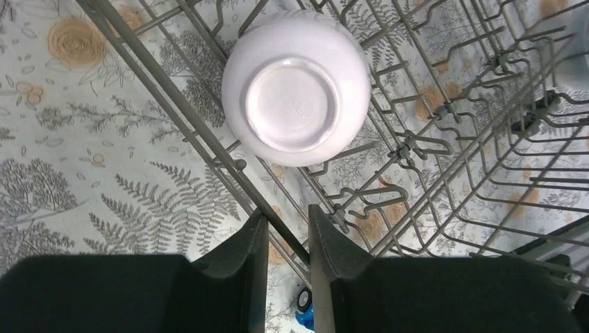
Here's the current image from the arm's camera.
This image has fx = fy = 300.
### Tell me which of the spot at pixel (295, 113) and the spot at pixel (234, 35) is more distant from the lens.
The spot at pixel (234, 35).

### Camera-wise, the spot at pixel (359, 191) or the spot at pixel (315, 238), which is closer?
The spot at pixel (315, 238).

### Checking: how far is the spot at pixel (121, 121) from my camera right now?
About 9.9 inches.

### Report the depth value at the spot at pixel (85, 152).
About 9.5 inches.

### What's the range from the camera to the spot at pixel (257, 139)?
About 7.7 inches.

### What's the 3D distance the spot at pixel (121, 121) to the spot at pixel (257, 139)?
About 5.4 inches.

